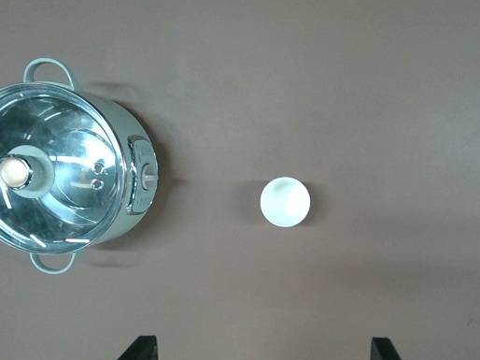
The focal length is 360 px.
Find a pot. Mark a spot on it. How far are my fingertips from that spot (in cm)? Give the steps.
Where the fingertips would meet: pixel (264, 357), depth ≈ 16.4 cm
Pot: pixel (71, 160), depth ≈ 59.6 cm
Forward = object depth - fingertip depth = 59.6 - 16.4 = 43.2 cm
Right of the fingertips ≈ -34.7 cm
Down from the fingertips ≈ -16.1 cm
Total distance = √(forward² + right² + down²) = √(43.2² + (-34.7)² + (-16.1)²) = 57.7 cm
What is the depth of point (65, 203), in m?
0.60
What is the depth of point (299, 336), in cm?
68.1
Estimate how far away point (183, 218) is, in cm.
65.3
